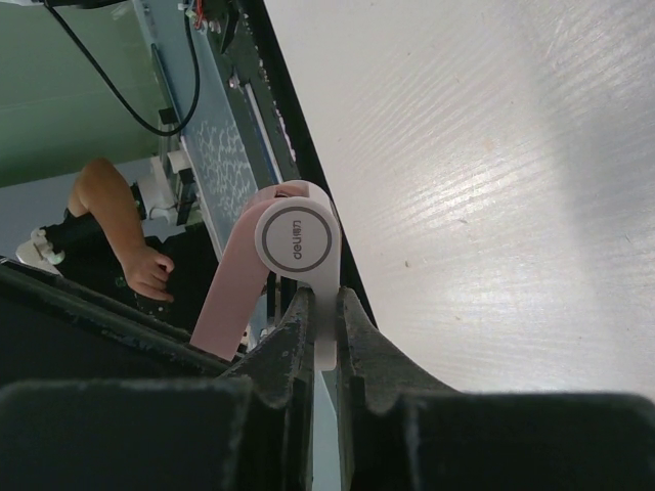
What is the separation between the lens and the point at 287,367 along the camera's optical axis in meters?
0.08

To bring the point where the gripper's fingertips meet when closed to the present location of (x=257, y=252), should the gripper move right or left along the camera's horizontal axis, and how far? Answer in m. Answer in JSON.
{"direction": "left", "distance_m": 0.021}

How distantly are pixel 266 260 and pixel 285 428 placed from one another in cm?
8.8

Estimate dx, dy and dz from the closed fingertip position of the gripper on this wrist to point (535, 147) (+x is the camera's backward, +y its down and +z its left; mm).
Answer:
(-10, -53, -77)

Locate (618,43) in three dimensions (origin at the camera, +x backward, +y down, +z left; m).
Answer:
(-0.124, -0.058, -0.084)

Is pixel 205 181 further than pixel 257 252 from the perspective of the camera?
Yes

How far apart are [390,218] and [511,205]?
95 mm

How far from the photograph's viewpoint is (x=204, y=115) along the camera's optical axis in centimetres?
59.8

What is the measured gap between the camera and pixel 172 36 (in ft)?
2.08

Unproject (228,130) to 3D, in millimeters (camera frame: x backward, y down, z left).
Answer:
(-510, -133, 114)

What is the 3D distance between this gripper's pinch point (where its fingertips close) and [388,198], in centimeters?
12.5

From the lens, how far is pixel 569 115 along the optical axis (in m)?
0.14

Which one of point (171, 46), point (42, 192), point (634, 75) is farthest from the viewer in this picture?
point (42, 192)

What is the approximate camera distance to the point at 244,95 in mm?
428

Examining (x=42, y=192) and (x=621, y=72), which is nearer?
(x=621, y=72)

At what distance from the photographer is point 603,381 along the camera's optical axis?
163 millimetres

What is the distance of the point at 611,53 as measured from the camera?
127 mm

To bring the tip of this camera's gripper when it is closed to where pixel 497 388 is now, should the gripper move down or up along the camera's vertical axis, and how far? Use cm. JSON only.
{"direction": "down", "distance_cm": 5.5}

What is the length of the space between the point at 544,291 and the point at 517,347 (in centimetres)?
3.8

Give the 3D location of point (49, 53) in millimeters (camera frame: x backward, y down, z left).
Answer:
(-1254, -548, 794)

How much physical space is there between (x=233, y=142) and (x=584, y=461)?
511mm

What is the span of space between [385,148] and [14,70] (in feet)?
4.83

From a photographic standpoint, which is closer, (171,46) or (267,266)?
(267,266)

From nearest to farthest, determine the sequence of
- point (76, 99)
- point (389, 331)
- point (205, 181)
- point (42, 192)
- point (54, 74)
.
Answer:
point (389, 331), point (205, 181), point (54, 74), point (76, 99), point (42, 192)

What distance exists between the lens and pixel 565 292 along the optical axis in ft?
0.55

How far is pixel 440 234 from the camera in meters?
0.23
